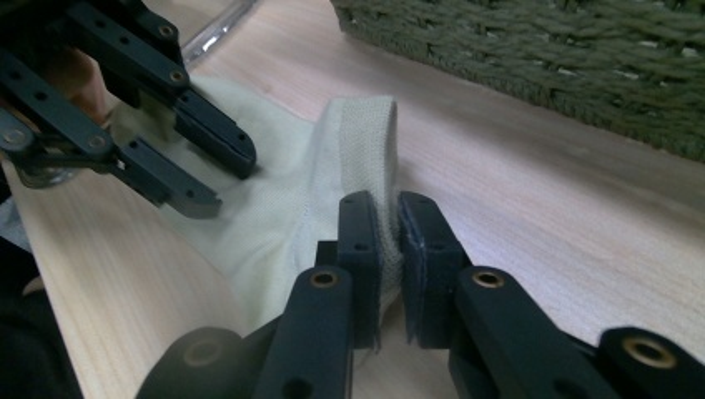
Depth reading at pixel (x=601, y=275) (metres)?
around 0.11m

Identify whichever of pixel (x=123, y=135) and pixel (x=529, y=77) lies farther from the camera.
pixel (x=123, y=135)

Please give distance of pixel (x=529, y=77) from pixel (x=654, y=65). [metres]
around 0.04m

Which one is closer to the lens, pixel (x=426, y=283) or pixel (x=654, y=65), in this image?
pixel (x=426, y=283)

Tell me whether pixel (x=260, y=92) is closer to the camera than pixel (x=386, y=25).
no

How far is pixel (x=260, y=92) from pixel (x=426, y=283) (metres)?
around 0.16m

dist pixel (x=601, y=275) to pixel (x=123, y=135) (metres)?
around 0.22m

